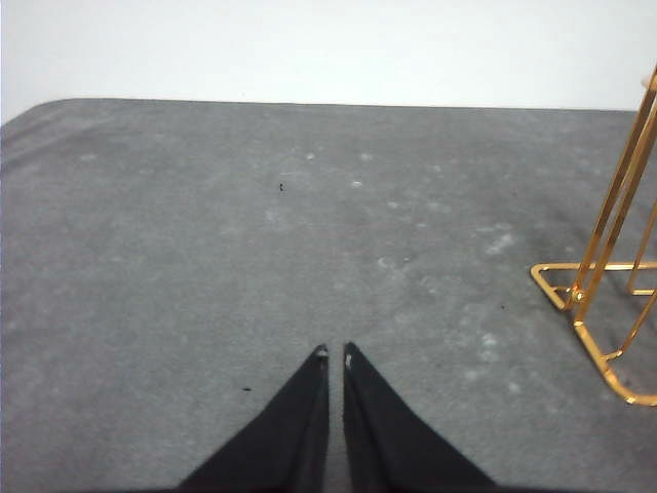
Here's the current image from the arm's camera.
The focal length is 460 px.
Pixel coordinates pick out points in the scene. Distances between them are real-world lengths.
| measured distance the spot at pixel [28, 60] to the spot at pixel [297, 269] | 55 centimetres. |
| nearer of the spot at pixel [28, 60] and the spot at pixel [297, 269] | The spot at pixel [297, 269]. |
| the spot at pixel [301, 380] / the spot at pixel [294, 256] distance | 27 centimetres. |
